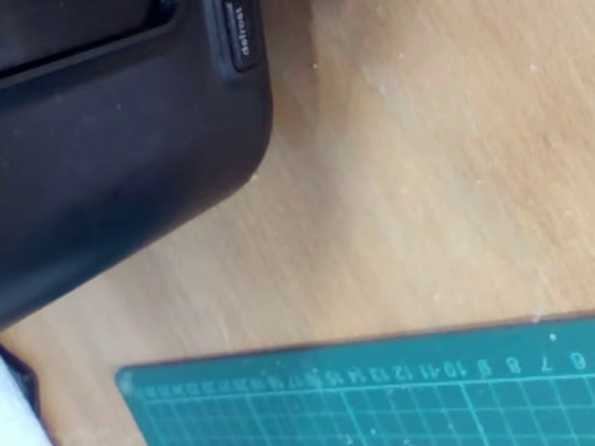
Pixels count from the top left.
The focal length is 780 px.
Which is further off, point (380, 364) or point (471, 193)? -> I think point (380, 364).
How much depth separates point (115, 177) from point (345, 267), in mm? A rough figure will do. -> Depth difference is 130 millimetres.
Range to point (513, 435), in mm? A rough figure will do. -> It's 368 millimetres away.
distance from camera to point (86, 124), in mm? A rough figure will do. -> 244 millimetres or so.
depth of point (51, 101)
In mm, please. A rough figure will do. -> Roughly 232 millimetres from the viewpoint.
